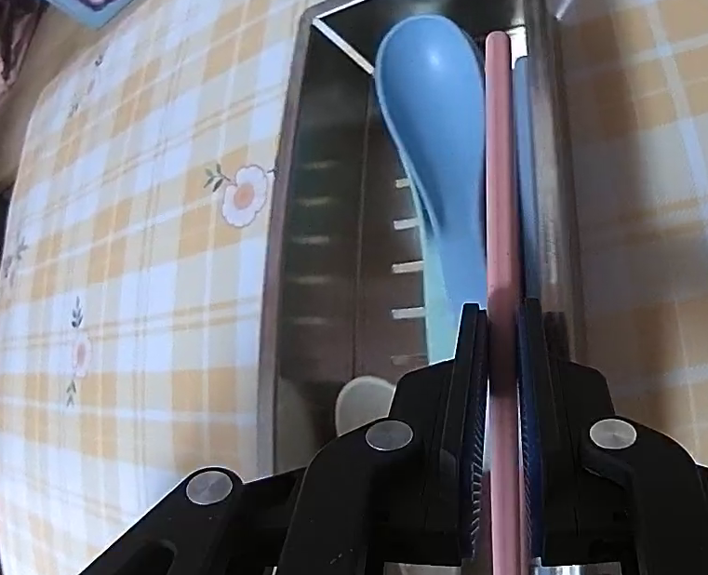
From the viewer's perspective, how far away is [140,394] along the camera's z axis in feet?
0.94

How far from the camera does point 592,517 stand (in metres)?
0.07

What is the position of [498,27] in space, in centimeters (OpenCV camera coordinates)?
(4.9, -9.2, 18.4)

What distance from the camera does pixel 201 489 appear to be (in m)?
0.08

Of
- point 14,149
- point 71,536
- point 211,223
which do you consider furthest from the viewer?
point 14,149

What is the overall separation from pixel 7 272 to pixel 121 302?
0.773ft

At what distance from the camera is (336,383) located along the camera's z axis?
0.635 ft

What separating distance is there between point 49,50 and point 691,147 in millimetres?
775

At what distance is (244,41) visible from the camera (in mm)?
297

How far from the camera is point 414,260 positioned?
0.20 meters

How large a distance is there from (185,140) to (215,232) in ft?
0.23

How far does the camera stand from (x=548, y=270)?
0.426 feet

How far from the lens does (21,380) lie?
15.60 inches

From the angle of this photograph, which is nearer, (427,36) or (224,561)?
(224,561)

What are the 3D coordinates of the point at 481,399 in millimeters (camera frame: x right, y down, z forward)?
(21, 20, 96)

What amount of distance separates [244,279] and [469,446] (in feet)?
0.59

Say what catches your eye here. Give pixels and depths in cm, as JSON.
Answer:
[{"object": "pink chopstick", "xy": [500, 144], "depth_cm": 14.5}, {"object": "blue spoon", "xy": [428, 100], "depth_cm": 18.1}, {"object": "long steel tray", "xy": [291, 165], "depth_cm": 18.8}]

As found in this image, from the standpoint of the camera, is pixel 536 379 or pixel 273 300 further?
pixel 273 300
